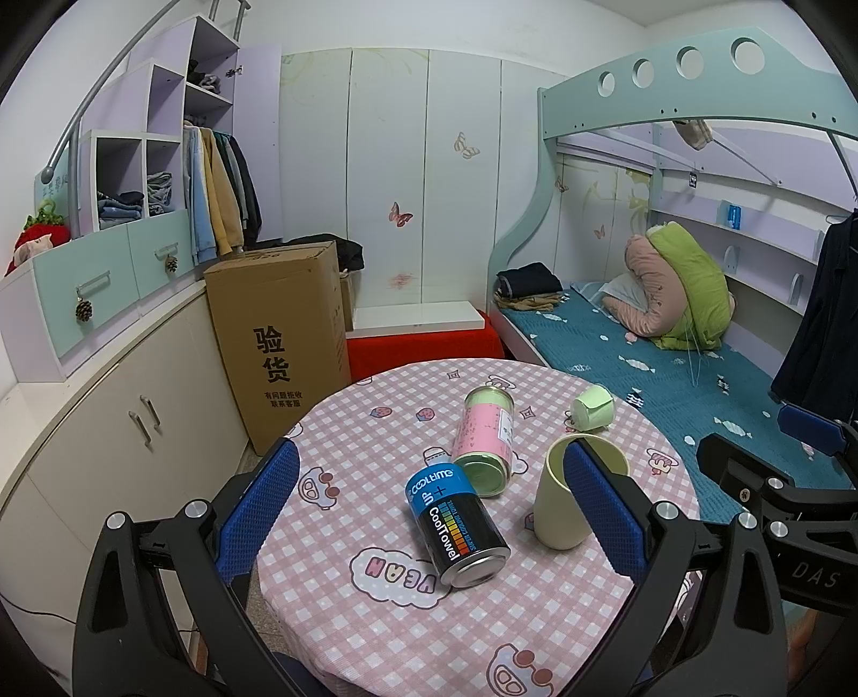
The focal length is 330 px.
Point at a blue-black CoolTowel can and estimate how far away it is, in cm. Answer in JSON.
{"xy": [466, 545], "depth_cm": 23.2}
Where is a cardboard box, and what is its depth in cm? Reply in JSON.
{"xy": [347, 286], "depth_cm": 145.1}
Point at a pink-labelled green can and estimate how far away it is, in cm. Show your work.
Location: (483, 439)
Endpoints: (455, 438), (511, 443)
Apparent size = sqrt((511 - 455)**2 + (443 - 438)**2) = 56 px
True size ~ 6.3 cm
Depth = focal length * true size / apparent size = 330 * 6.3 / 56 = 37.1 cm
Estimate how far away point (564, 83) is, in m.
1.120
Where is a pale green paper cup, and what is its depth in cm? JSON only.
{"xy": [561, 526], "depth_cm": 25.2}
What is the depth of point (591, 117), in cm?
103.5
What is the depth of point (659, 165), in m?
1.569
